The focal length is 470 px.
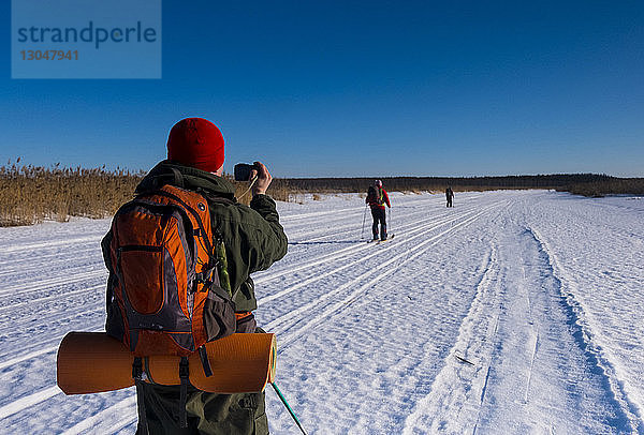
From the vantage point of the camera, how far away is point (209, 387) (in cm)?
171

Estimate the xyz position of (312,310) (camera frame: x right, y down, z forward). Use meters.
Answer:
(-0.11, 1.11, 5.64)

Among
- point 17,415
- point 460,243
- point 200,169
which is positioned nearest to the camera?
point 200,169

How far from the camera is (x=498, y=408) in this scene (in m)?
3.31

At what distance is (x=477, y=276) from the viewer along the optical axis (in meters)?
7.79

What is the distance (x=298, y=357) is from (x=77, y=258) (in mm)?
6330

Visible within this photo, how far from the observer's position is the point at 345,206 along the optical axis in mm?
27219

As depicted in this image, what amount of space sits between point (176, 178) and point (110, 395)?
2.52 m

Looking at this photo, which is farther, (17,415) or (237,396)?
(17,415)

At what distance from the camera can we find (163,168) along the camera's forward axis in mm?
1770

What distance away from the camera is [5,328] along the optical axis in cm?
487

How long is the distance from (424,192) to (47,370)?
59.1 meters

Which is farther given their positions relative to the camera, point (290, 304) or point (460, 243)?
point (460, 243)

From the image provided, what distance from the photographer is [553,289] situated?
6.80 metres

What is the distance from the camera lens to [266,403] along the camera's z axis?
11.3 feet

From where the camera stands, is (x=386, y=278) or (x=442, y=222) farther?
(x=442, y=222)

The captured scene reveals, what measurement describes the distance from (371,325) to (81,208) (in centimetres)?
1405

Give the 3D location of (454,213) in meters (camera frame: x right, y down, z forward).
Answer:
(6.47, -0.18, 23.08)

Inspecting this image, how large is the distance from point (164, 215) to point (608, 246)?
1208 centimetres

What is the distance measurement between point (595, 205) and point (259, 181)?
3540cm

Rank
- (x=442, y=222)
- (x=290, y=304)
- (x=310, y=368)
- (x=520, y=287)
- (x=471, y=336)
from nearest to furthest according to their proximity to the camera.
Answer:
(x=310, y=368) < (x=471, y=336) < (x=290, y=304) < (x=520, y=287) < (x=442, y=222)

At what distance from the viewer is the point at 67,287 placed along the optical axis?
658cm

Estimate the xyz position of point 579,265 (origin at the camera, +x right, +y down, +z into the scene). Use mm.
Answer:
(4765, 885, 8766)
